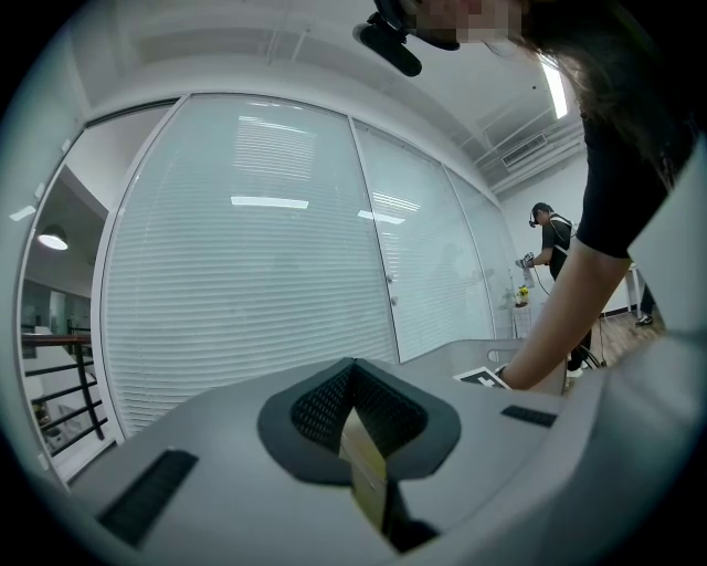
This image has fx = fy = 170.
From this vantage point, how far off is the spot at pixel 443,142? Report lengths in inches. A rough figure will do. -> 69in
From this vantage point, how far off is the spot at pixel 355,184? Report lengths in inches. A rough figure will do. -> 30in
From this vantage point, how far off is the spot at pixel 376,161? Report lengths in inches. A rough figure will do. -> 35in
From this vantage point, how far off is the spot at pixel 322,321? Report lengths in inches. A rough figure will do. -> 22in
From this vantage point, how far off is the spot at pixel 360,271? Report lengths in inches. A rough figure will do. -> 26in
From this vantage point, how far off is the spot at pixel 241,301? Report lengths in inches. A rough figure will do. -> 18in
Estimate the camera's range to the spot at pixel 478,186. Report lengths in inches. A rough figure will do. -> 77in
